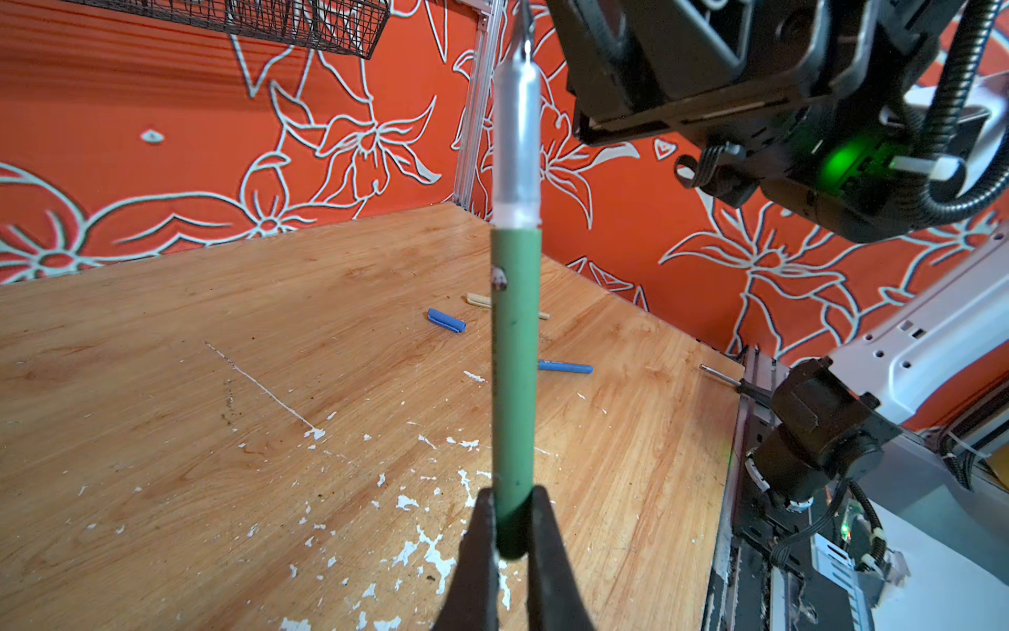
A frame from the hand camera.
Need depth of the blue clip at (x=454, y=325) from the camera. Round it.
50 cm

